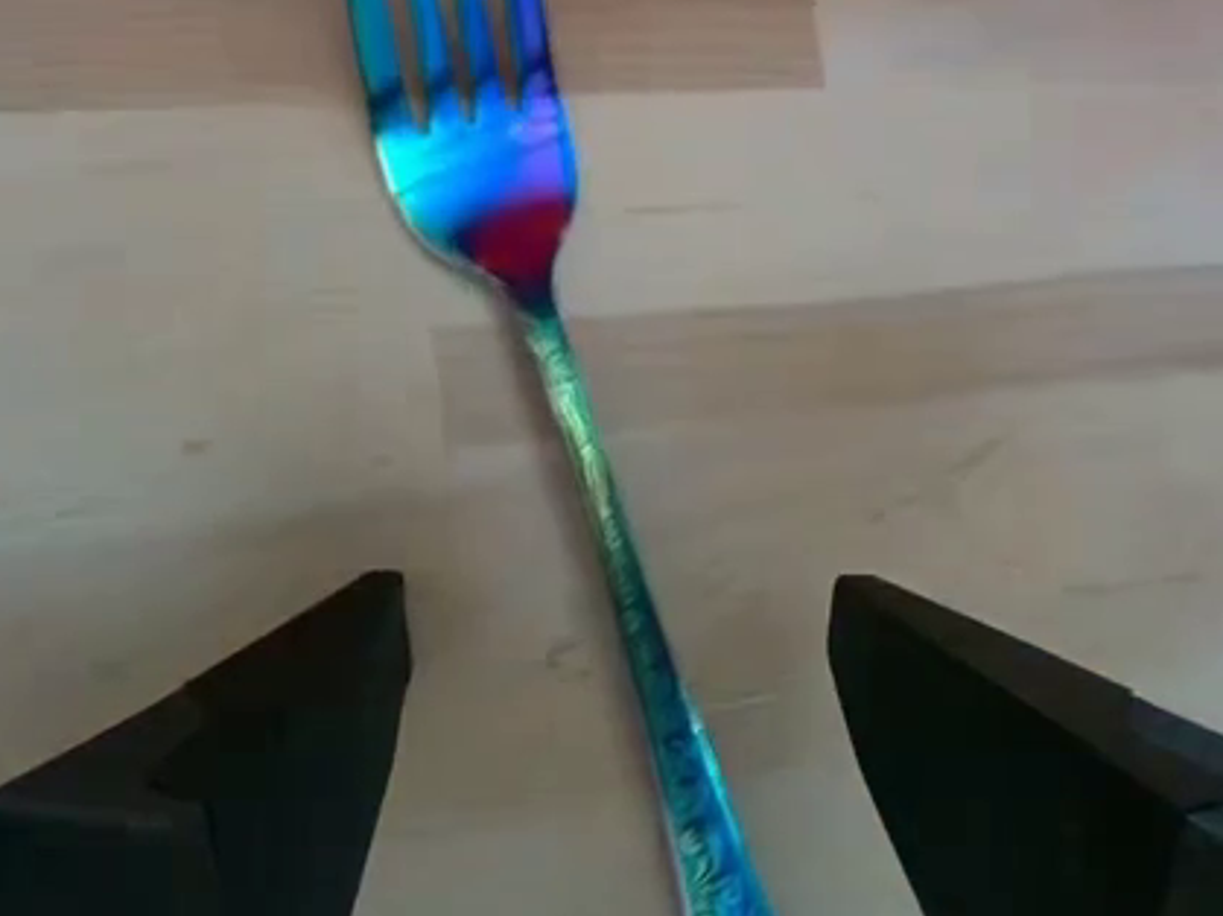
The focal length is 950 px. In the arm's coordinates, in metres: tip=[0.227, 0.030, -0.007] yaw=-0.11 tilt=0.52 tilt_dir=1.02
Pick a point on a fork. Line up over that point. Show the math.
Fork: pixel (518, 170)
Spot straight below the gripper: (569, 609)
Gap right in the image ≈ -0.007 m
Gap up in the image ≈ 0.056 m
Image right, in the arm's axes = (cos(yaw), sin(yaw)) = (cos(-0.11), sin(-0.11)) = (0.994, -0.110)
Image up, in the arm's axes = (-sin(yaw), cos(yaw)) = (0.110, 0.994)
Move = gap right · image right + gap up · image up = -0.007 · (0.994, -0.110) + 0.056 · (0.110, 0.994) = (-0.001, 0.056) m
New position = tip + move = (0.227, 0.030) + (-0.001, 0.056) = (0.226, 0.086) m
Distance to move = √((-0.001)² + 0.056²) = 0.056 m
Lined up before the move (within 0.02 m)? 0.056 ≥ 0.02, so no
